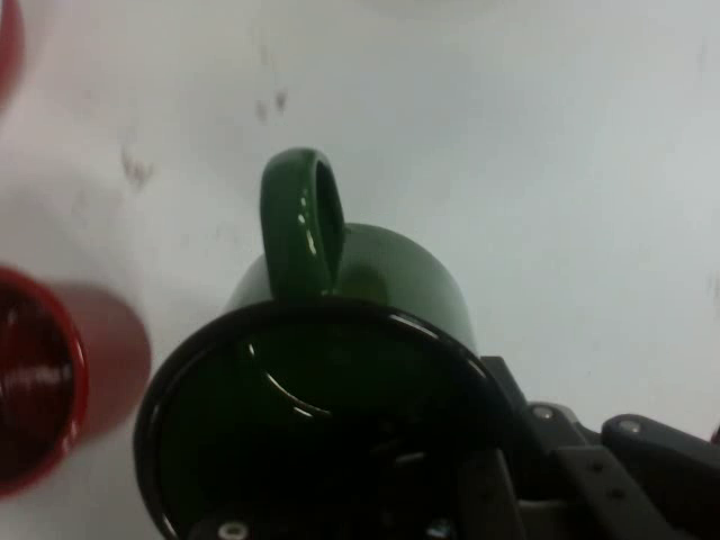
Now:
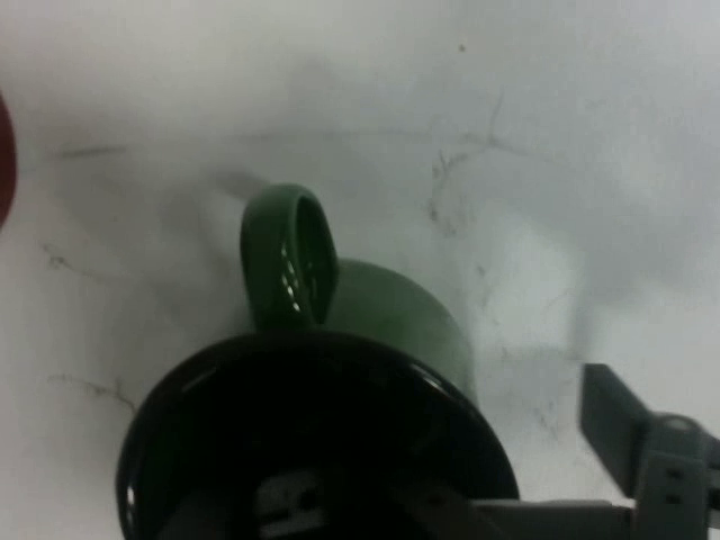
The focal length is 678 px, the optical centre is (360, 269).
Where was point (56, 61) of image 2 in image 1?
[185, 300]
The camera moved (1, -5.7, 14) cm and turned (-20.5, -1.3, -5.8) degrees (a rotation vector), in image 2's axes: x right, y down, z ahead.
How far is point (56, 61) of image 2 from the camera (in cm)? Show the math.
Match in image 1: (185, 300)
Lens distortion: small
Without the rotation = (185, 300) rotated by (20.5, 1.3, 5.8) degrees = (203, 33)
Disparity in x = 203 - 56 = 147 px
Pixels from centre = 203 - 360 = -157 px
Depth = (focal length × move right - pixels from centre × move ahead) / disparity = (678 × 1 - (-157) × 14) / 147 = (678 - (-2198)) / 147 = 2876 / 147 = 19.6 cm
